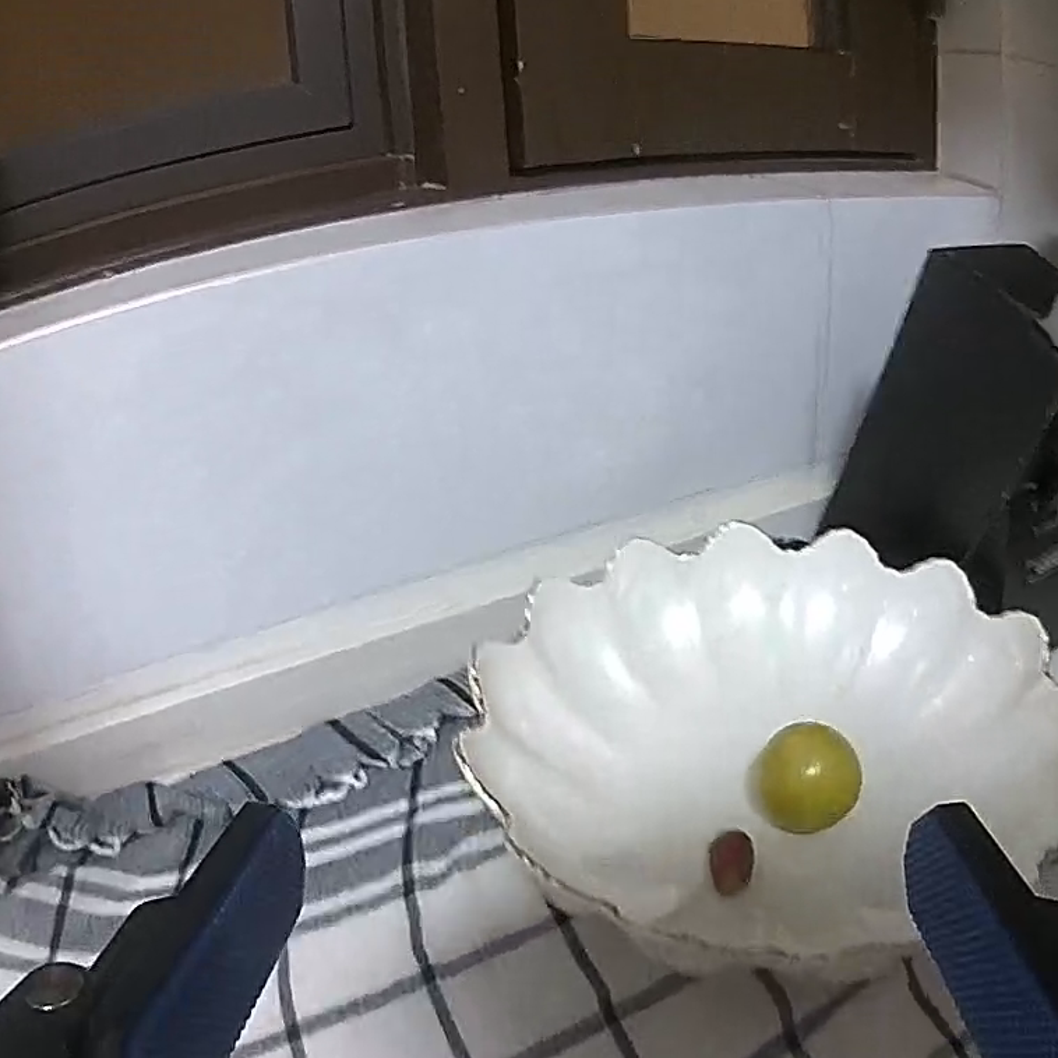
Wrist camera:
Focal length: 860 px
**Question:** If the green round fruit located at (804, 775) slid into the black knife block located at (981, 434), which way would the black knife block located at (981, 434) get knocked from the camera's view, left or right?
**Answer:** right

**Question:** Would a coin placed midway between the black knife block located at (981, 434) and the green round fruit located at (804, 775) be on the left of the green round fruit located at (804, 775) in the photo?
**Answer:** no

